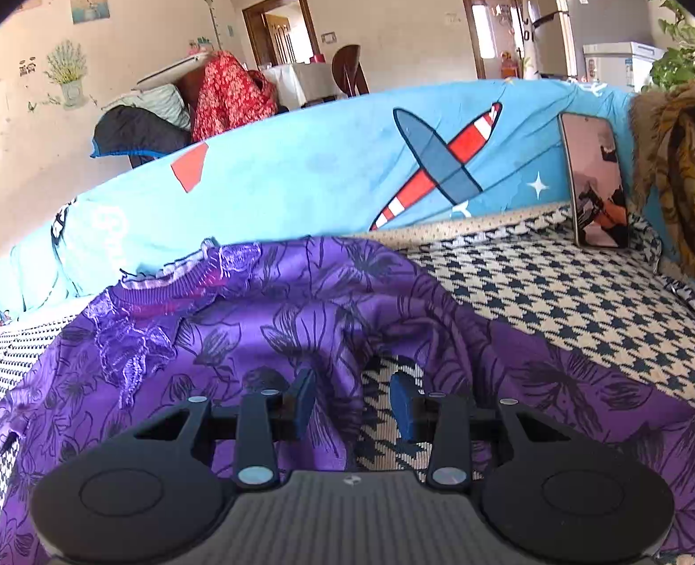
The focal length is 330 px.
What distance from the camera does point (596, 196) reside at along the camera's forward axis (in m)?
0.277

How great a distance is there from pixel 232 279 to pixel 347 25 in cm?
388.2

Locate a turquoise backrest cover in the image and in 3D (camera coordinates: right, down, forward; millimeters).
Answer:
[305, 171], at (-48, -127, 359)

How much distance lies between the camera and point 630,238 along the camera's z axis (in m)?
0.268

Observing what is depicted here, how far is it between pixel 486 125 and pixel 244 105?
1129 mm

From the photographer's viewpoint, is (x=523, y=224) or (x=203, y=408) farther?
(x=523, y=224)

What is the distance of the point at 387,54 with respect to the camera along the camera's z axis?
300.6 centimetres

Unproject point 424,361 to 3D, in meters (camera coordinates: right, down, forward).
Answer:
(0.044, 0.045, 0.183)

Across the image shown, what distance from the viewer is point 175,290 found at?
36.7 centimetres

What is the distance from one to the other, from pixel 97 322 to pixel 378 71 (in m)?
3.774

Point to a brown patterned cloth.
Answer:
(673, 171)

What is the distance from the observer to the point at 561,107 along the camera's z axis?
28.4 centimetres

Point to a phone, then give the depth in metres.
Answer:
(595, 188), 0.277 metres

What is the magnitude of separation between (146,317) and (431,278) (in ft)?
1.069

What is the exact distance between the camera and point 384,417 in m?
0.195

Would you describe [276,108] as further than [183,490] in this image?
Yes

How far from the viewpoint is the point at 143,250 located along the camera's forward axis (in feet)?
1.359

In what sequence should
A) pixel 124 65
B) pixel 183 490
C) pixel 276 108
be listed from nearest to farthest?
pixel 183 490 < pixel 276 108 < pixel 124 65

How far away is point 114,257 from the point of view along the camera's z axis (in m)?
0.425

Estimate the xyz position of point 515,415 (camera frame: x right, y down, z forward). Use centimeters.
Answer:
(4.4, 3.4, 7.4)
